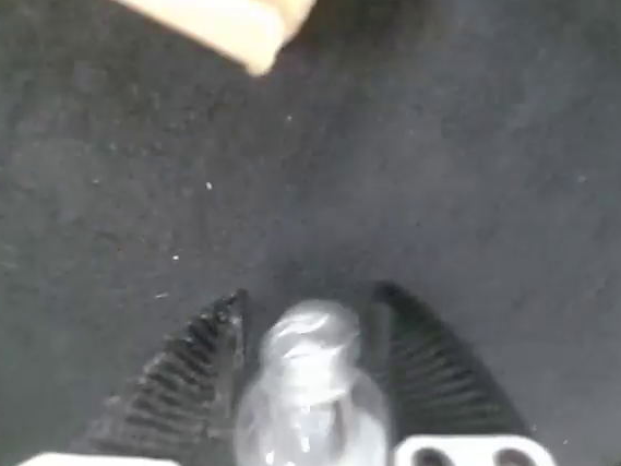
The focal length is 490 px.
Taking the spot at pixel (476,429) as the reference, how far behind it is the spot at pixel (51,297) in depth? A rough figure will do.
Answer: ~5 cm
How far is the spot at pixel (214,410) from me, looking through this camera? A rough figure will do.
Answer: ~9 cm
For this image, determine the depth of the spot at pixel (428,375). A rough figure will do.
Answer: ~10 cm
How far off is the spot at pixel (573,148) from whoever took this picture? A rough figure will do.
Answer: ~14 cm
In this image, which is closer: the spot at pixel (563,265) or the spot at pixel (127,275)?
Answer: The spot at pixel (127,275)
